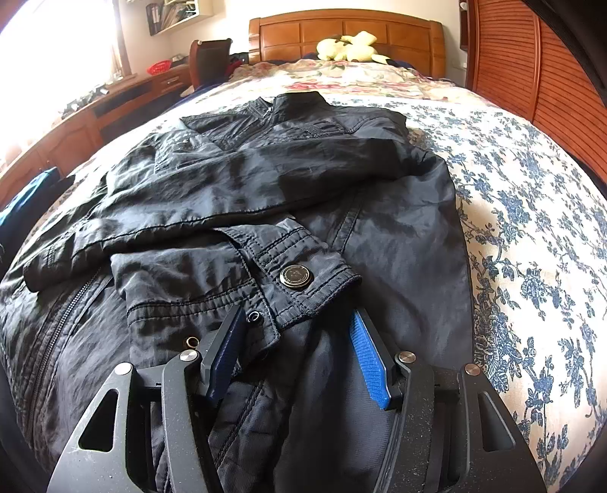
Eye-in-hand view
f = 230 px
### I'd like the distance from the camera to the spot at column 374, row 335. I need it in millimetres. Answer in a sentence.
The range from the camera to the spot at column 374, row 335 is 86 mm.

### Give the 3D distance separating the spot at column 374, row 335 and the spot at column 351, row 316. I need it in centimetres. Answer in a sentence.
Between the spot at column 374, row 335 and the spot at column 351, row 316, the distance is 2.1 cm.

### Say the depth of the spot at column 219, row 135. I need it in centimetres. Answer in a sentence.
Seen from the camera, the spot at column 219, row 135 lies at a depth of 35.5 cm.

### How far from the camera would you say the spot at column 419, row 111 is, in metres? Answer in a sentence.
The spot at column 419, row 111 is at a depth of 0.410 m.

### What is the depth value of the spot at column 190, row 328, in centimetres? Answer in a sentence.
The distance from the camera to the spot at column 190, row 328 is 10.2 cm.

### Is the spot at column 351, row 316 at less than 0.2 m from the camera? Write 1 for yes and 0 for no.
1

